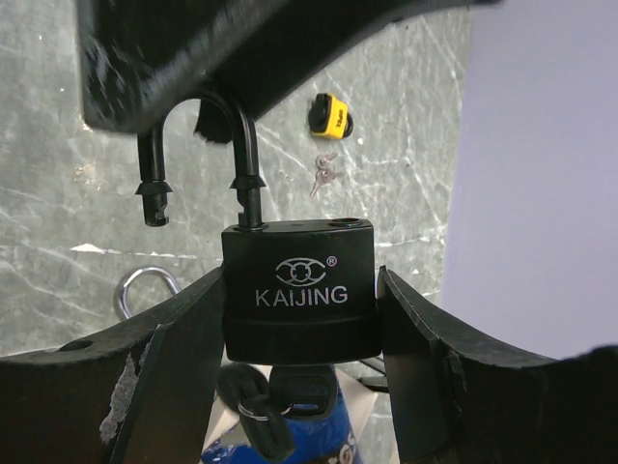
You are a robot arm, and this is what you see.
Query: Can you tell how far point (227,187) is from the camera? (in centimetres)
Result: 39.9 cm
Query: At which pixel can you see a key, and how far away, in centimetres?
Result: (261,409), 15.0 cm
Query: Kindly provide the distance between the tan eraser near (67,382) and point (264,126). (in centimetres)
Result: tan eraser not visible
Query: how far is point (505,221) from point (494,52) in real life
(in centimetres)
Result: 31.5 cm
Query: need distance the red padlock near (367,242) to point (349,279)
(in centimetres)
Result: no red padlock in this image
